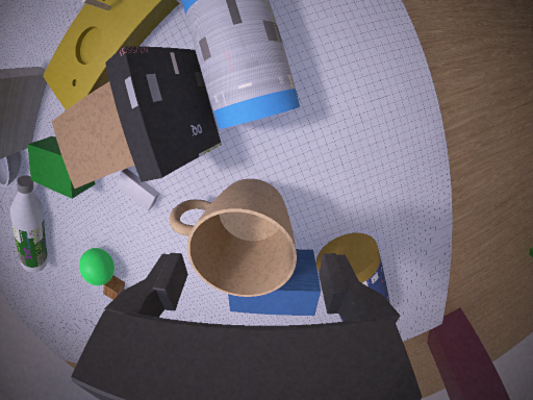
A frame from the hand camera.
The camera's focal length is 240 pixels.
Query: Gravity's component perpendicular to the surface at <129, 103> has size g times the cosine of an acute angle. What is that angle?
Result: approximately 18°
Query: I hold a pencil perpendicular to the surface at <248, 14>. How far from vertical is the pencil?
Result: approximately 27°
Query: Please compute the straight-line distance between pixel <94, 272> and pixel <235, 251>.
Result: approximately 0.208 m
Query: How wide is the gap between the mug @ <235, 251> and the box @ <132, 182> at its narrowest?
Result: approximately 0.045 m
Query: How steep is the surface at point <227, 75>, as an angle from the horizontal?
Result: approximately 17°
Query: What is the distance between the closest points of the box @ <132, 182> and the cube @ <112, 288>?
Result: approximately 0.169 m
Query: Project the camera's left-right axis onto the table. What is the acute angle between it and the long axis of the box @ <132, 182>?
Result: approximately 37°
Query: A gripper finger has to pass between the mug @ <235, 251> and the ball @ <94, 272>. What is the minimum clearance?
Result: approximately 0.169 m
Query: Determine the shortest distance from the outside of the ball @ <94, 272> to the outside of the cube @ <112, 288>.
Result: approximately 0.010 m
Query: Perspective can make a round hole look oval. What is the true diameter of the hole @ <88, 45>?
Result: approximately 0.043 m
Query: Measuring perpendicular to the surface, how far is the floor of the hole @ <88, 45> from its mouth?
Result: approximately 0.008 m
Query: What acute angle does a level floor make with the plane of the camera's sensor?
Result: approximately 24°
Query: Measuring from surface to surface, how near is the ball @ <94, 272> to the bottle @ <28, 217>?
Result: approximately 0.105 m
